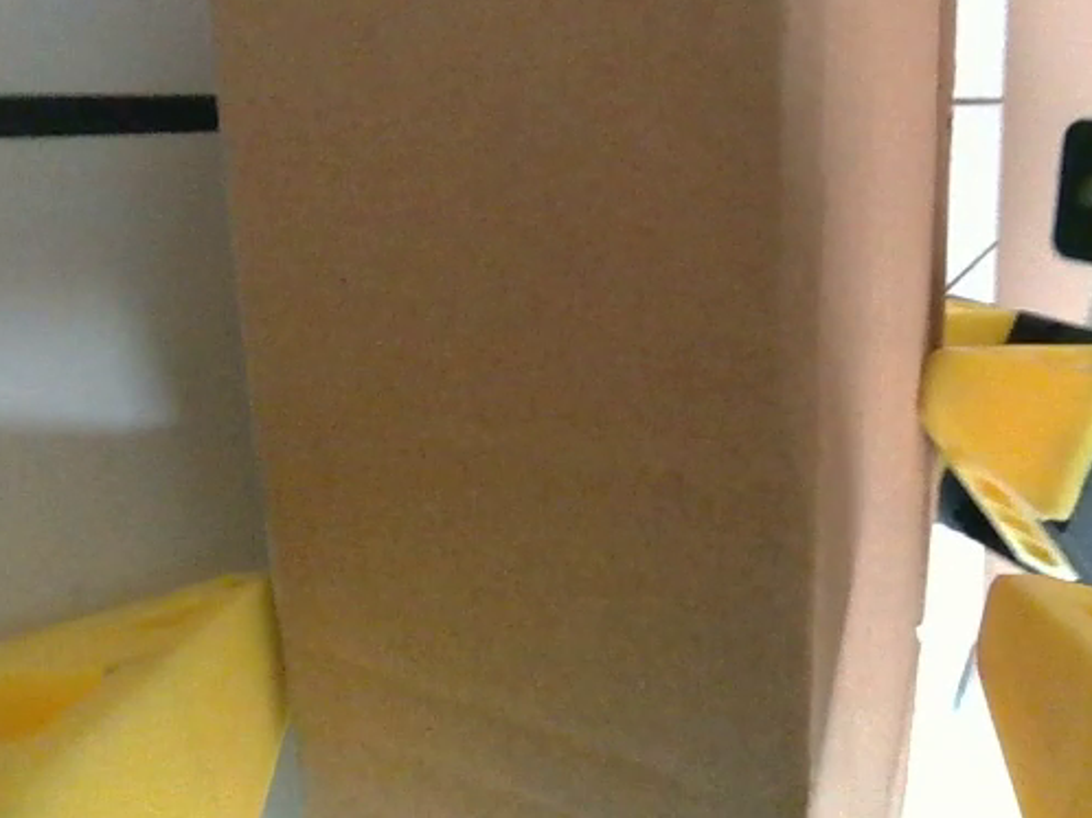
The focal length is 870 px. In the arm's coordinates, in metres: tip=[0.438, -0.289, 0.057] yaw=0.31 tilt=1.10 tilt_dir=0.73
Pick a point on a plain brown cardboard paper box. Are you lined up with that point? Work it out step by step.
Plain brown cardboard paper box: at (586, 42)
Going straight down, the gripper lands at: (342, 540)
Offset right in the image ≈ -0.023 m, ignoring height (the point only appears right of the landing spot because of the viewpoint)
Offset up in the image ≈ 0.056 m
Image right, in the arm's axes = (cos(yaw), sin(yaw)) = (cos(0.31), sin(0.31)) = (0.952, 0.305)
Image up, in the arm's axes = (-sin(yaw), cos(yaw)) = (-0.305, 0.952)
Move = offset right × image right + offset up × image up = -0.023 × (0.952, 0.305) + 0.056 × (-0.305, 0.952) = (-0.039, 0.046) m
Goal = tip + move = (0.438, -0.289) + (-0.039, 0.046) = (0.399, -0.243) m
Length of the move = √((-0.039)² + 0.046²) = 0.060 m
Lined up (within 0.02 m)? 0.060 ≥ 0.02, so no
